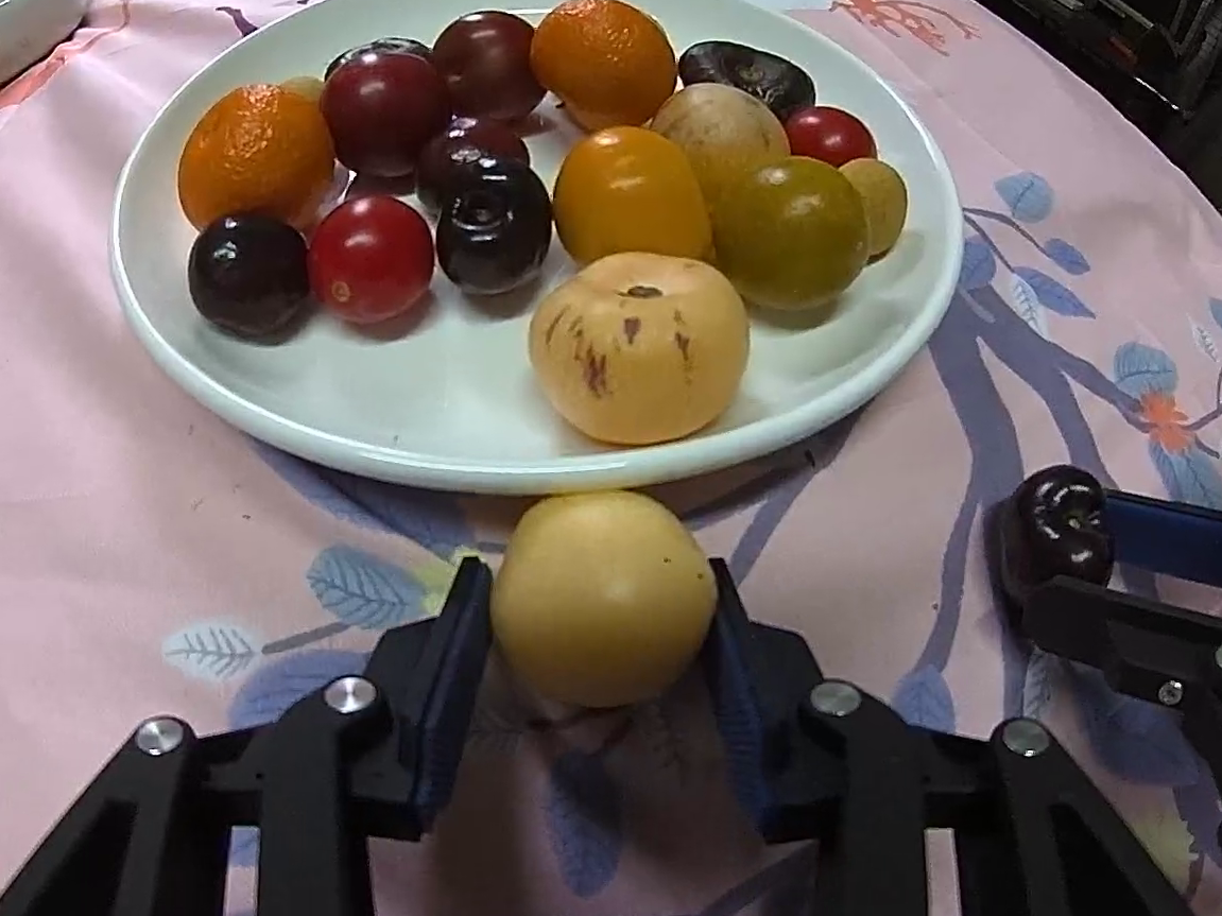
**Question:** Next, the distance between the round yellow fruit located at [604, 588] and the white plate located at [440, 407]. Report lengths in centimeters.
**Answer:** 6.5 cm

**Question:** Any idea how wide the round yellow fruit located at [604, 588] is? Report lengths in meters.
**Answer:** 0.036 m

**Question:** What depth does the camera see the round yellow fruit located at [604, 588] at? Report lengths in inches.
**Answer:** 3.8 in

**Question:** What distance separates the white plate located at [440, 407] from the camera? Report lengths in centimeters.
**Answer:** 14.3 cm

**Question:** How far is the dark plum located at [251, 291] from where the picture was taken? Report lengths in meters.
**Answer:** 0.135 m

